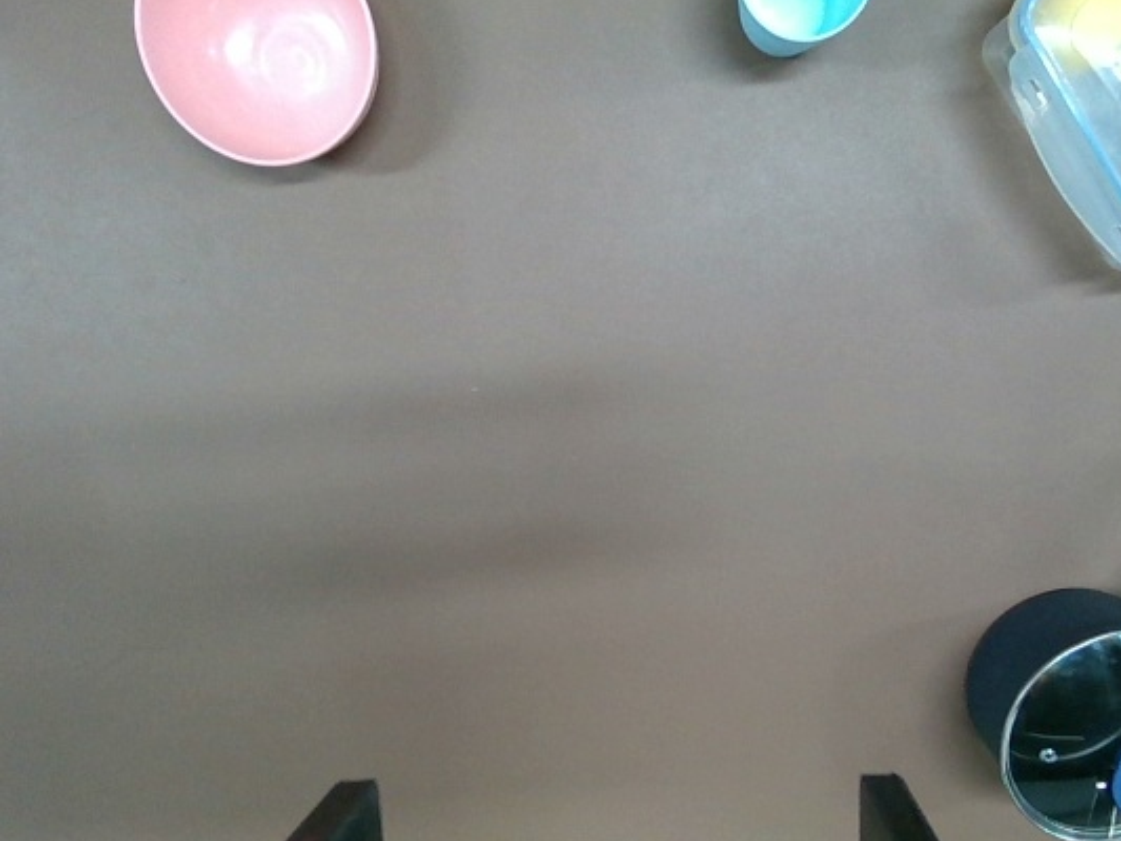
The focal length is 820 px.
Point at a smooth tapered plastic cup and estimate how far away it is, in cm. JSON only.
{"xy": [787, 19], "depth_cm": 51.0}
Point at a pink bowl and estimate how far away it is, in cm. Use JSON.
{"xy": [263, 68], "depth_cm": 50.4}
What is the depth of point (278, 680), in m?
0.633
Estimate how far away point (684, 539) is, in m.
0.607
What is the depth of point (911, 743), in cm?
65.9
